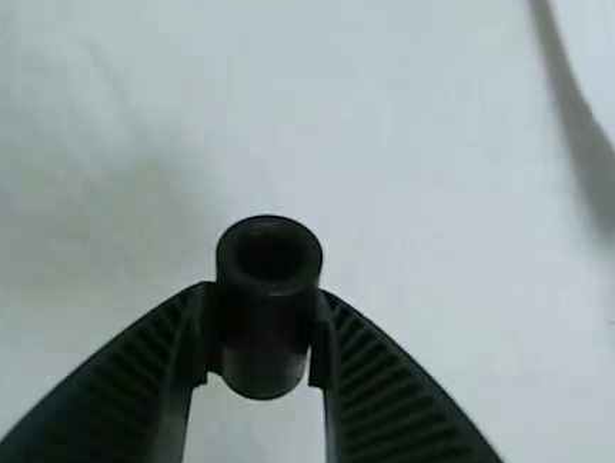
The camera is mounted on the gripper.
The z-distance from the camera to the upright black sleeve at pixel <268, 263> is 0.13 metres.
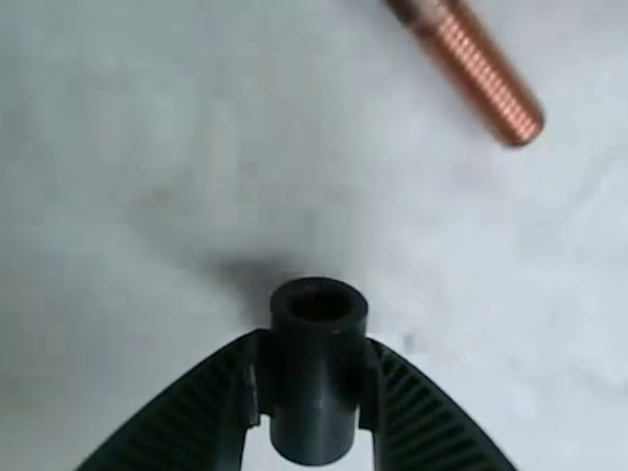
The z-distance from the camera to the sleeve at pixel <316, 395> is 0.12 metres.
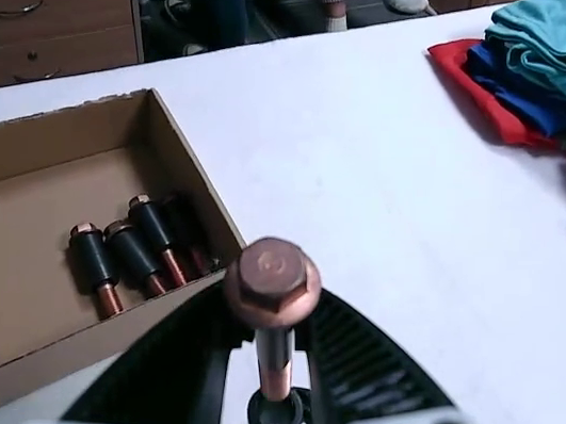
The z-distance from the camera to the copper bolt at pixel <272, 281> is 0.11 metres.
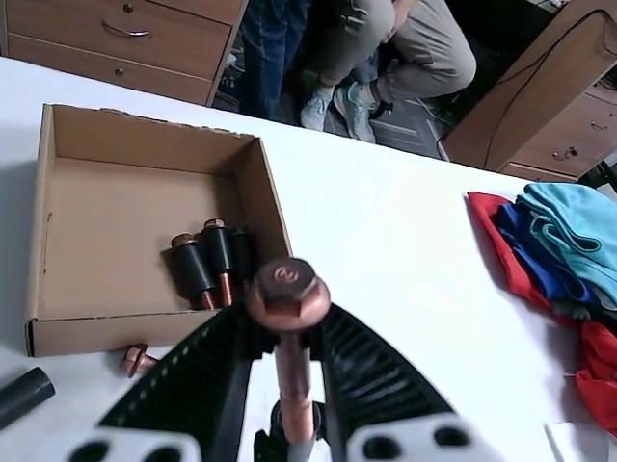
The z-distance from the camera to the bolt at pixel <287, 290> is 0.12 metres.
